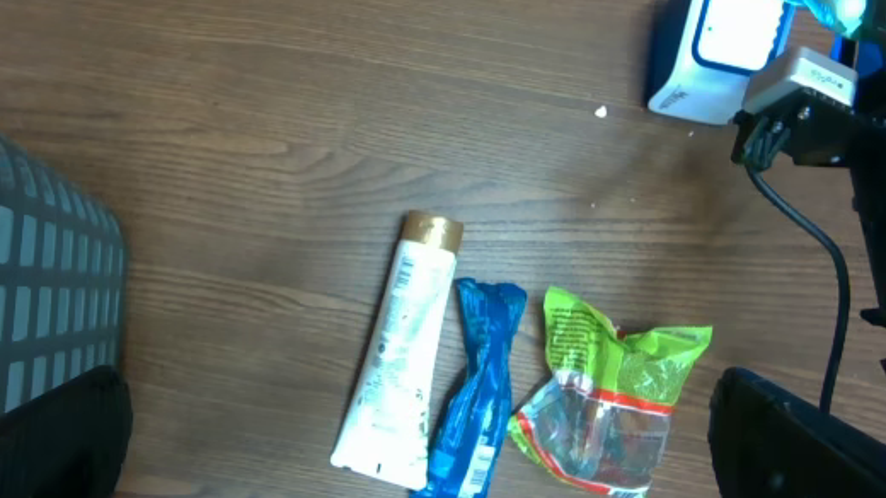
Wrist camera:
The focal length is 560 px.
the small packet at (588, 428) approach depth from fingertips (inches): 9.1
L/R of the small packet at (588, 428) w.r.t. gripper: right
